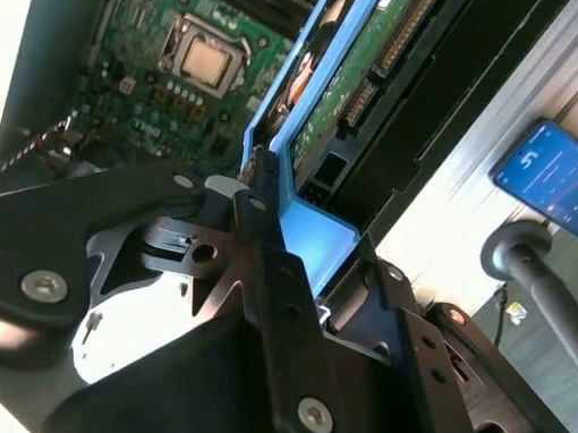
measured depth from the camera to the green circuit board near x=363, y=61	12.7cm.
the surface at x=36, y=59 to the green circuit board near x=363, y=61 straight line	25.7cm.
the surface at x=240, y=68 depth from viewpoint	40.2cm.
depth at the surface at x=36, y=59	29.1cm.
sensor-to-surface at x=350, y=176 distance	13.1cm.
